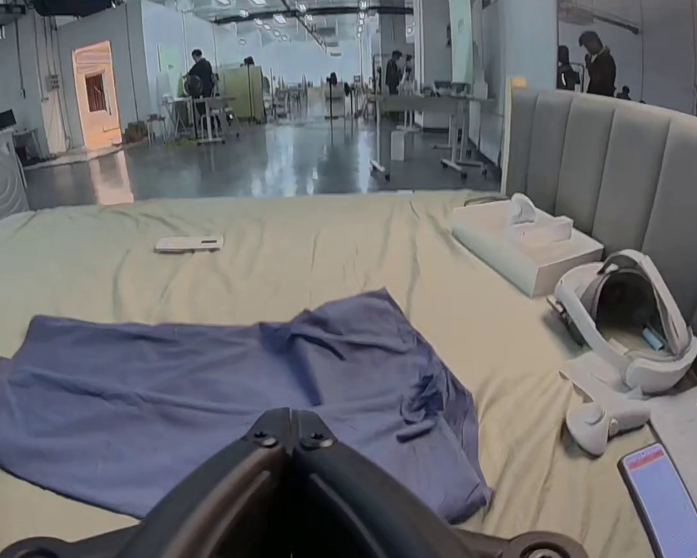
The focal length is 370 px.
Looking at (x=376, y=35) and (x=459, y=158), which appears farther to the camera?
(x=376, y=35)

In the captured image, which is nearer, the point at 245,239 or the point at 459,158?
the point at 245,239

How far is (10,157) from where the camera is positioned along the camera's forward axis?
1889 mm

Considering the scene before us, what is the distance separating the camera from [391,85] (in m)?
6.089

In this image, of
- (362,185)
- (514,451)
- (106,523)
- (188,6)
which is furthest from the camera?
(188,6)

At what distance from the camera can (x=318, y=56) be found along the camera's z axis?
242.93 inches

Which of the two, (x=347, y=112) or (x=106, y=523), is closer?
(x=106, y=523)

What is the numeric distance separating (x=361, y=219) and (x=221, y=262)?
14.81 inches

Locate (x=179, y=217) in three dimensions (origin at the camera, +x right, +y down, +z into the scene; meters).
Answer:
(-0.473, -0.171, 0.947)

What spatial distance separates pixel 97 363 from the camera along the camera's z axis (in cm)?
42.6

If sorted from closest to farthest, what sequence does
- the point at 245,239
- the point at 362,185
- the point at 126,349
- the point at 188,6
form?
the point at 126,349 < the point at 245,239 < the point at 362,185 < the point at 188,6

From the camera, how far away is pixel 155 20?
5.268 metres

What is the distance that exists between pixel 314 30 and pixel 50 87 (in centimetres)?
552.3

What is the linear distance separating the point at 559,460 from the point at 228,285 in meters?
0.573

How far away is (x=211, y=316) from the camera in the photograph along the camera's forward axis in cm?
54.8

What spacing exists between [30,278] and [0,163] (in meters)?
2.372

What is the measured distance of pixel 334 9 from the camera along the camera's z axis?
577.4cm

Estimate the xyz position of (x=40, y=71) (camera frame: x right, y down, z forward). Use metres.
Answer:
(-5.866, -4.085, 4.613)

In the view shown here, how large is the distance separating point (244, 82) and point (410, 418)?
700.8cm

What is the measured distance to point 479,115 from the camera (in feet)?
13.374

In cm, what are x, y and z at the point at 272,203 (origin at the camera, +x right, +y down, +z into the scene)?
(-22.1, -22.4, 105.2)

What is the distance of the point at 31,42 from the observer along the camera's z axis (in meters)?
4.200

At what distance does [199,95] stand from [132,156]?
1714 millimetres
